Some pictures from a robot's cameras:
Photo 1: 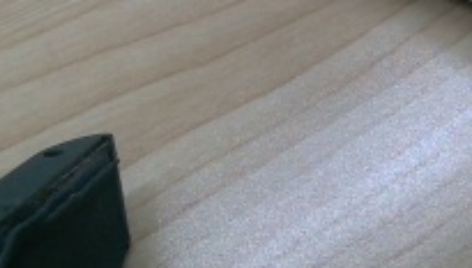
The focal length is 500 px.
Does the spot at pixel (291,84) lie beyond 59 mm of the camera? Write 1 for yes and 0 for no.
1
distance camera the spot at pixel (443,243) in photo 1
92 mm
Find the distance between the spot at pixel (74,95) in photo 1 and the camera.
119 mm
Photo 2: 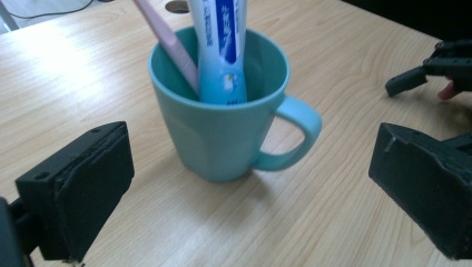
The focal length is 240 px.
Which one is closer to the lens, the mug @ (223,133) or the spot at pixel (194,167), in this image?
The mug @ (223,133)
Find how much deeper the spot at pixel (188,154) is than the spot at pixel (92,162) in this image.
116 mm
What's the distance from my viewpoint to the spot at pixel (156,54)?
153 mm
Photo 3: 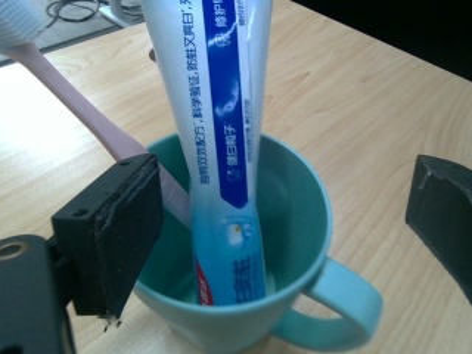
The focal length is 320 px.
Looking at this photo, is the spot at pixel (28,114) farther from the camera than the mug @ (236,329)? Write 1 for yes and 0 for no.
1
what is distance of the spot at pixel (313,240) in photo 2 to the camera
185 mm
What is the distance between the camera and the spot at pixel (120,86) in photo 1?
119 mm
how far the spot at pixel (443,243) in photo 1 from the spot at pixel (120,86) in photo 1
77 mm
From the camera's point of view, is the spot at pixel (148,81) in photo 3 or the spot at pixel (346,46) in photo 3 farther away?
The spot at pixel (346,46) in photo 3
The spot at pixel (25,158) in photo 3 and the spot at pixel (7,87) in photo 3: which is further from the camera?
The spot at pixel (7,87) in photo 3
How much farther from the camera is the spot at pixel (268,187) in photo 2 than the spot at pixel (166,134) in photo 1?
98 mm
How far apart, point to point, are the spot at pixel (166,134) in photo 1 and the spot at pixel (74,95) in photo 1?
24 mm
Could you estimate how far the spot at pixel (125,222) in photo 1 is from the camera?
98 mm
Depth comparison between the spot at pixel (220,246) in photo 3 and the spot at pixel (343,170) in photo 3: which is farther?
The spot at pixel (343,170) in photo 3
